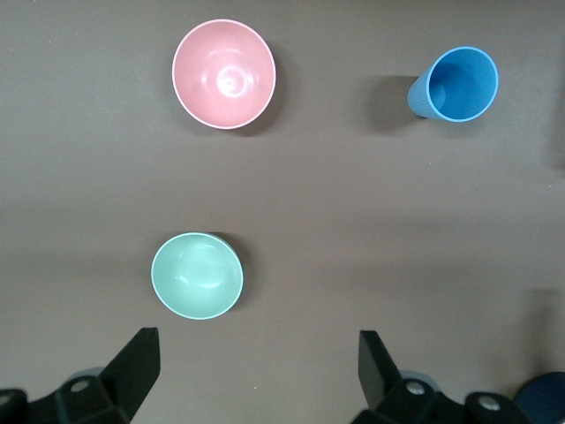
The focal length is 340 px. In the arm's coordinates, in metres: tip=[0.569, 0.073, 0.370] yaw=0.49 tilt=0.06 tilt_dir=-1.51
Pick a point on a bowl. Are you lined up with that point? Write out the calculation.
Bowl: at (224, 74)
Where the gripper would land: (281, 210)
Error right in the picture ≈ -0.076 m
Error up in the picture ≈ 0.199 m
Picture right, in the arm's axes = (cos(yaw), sin(yaw)) = (cos(0.49), sin(0.49)) = (0.882, 0.471)
Picture up, in the arm's axes = (-sin(yaw), cos(yaw)) = (-0.471, 0.882)
Move = error right × picture right + error up × picture up = -0.076 × (0.882, 0.471) + 0.199 × (-0.471, 0.882) = (-0.161, 0.140) m
Target = tip + move = (0.569, 0.073) + (-0.161, 0.140) = (0.408, 0.213) m
Length of the move = √((-0.161)² + 0.140²) = 0.213 m
Lined up (within 0.02 m)? 0.213 ≥ 0.02, so no
